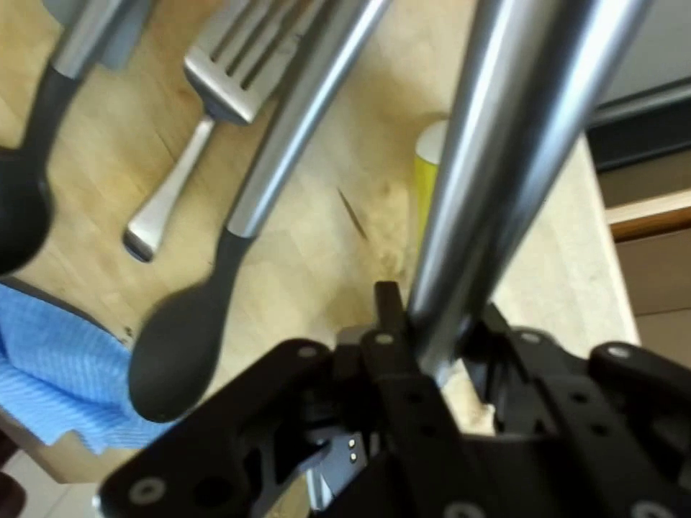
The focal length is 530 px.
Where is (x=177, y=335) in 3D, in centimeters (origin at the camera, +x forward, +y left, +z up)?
(37.0, 11.9, -5.4)

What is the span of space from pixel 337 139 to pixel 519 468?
0.664 feet

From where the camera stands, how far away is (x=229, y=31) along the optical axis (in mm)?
239

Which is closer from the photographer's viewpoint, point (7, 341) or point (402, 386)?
point (402, 386)

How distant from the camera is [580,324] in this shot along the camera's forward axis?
0.935ft

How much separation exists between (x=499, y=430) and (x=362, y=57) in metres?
0.174

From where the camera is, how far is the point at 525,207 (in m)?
0.099

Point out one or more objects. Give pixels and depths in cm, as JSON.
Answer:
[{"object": "fork", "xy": [174, 180], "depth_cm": 30.5}, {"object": "handle", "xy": [512, 143], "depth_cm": 8.5}]

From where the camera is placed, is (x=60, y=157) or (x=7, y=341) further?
(x=7, y=341)

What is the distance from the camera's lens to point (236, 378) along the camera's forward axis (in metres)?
0.109

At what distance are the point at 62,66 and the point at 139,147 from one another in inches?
2.48

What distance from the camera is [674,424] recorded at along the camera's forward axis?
10.9 centimetres

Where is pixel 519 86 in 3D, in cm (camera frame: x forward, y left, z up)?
(7.8, -2.5, 2.5)

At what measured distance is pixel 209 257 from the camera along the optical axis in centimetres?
34.1

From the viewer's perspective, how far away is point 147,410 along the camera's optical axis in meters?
0.381

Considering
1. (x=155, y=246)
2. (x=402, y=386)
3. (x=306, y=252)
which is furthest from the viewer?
(x=155, y=246)

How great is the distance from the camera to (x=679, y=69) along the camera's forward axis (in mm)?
371

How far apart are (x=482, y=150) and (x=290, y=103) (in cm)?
16.8
